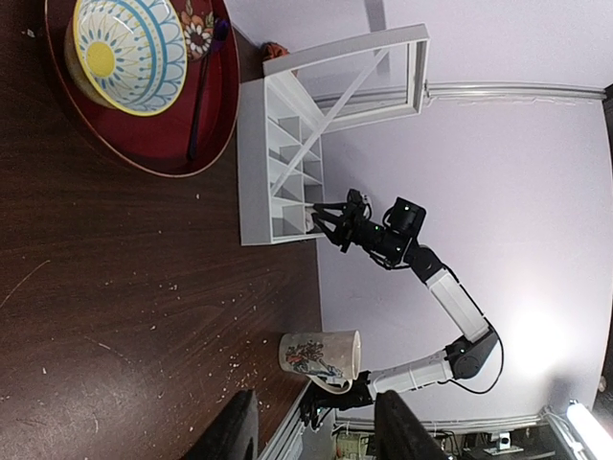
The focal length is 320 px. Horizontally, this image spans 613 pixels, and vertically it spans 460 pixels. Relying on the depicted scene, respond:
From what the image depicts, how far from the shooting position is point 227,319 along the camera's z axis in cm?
40.7

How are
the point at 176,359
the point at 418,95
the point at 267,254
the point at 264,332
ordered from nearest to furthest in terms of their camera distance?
the point at 176,359
the point at 264,332
the point at 267,254
the point at 418,95

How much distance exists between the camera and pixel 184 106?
1.083 ft

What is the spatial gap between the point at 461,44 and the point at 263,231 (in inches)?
22.55

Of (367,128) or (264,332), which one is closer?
(264,332)

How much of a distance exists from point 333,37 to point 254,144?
0.311 metres

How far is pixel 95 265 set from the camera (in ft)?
0.700

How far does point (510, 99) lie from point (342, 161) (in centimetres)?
53.7

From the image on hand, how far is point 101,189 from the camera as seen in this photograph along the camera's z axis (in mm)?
222

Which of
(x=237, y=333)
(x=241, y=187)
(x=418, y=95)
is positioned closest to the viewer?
(x=237, y=333)

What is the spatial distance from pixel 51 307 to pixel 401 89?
0.888 meters

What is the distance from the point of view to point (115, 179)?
0.776 feet

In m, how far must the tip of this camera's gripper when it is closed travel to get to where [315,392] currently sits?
0.686

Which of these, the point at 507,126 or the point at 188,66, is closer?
the point at 188,66

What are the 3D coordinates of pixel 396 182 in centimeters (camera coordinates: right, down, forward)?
(22.2, -15.5, 86.2)

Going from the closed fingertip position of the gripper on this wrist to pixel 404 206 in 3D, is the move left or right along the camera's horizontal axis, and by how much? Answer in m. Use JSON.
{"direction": "right", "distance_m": 0.178}

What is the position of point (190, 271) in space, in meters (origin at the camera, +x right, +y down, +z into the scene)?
(-0.139, 0.036, 0.339)

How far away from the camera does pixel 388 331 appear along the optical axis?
0.894 metres

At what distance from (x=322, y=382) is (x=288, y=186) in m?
0.390

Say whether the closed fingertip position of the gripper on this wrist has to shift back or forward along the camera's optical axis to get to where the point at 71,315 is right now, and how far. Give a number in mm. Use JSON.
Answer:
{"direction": "forward", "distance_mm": 92}

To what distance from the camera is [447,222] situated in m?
0.833

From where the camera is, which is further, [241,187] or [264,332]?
[264,332]

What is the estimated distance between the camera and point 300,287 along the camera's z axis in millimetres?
712

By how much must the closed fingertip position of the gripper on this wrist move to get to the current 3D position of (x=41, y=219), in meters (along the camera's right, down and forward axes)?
(-0.189, -0.065, 0.073)

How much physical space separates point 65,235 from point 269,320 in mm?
395

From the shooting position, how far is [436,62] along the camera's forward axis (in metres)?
0.659

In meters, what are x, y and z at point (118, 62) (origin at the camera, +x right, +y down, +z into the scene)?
(-0.168, -0.150, 0.211)
